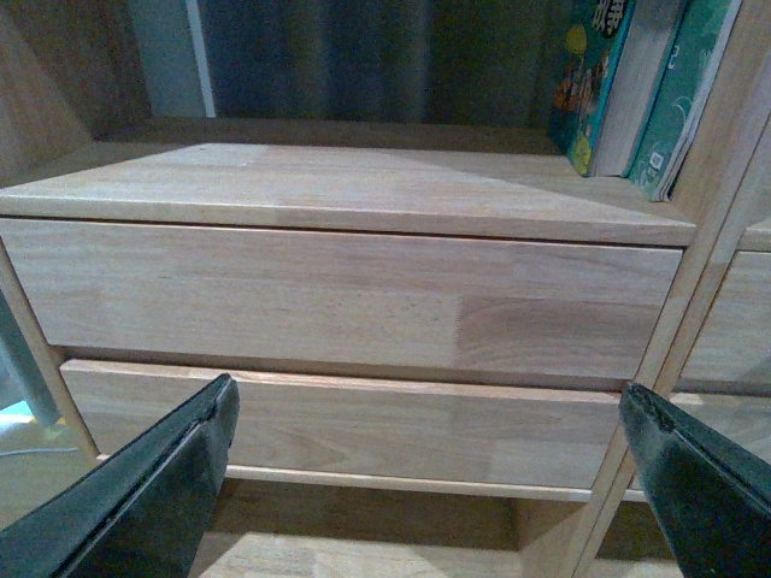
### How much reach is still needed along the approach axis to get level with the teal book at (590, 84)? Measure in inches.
15.9

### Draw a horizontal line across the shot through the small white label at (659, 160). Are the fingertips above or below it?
below

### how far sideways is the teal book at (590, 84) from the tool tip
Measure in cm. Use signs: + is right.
18.3

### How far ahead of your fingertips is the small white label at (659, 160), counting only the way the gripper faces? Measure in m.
0.317

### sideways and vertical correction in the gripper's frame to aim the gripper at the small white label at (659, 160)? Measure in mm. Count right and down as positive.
[217, 31]

